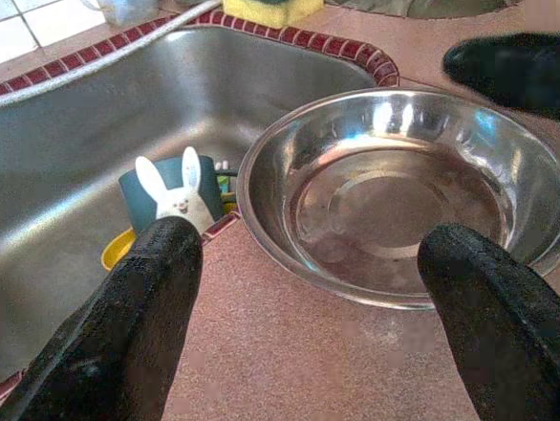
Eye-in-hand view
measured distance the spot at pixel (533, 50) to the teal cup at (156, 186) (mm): 260
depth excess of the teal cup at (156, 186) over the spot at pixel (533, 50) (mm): 165
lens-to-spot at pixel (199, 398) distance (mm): 145
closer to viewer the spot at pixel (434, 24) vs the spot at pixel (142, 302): spot at pixel (142, 302)
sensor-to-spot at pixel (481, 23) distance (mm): 333
